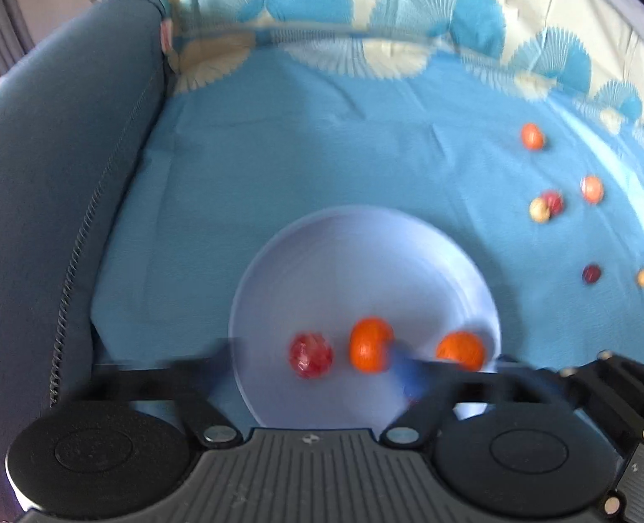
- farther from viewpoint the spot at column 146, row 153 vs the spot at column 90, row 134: The spot at column 146, row 153
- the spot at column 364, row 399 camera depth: 7.7 inches
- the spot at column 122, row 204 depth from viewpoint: 10.5 inches
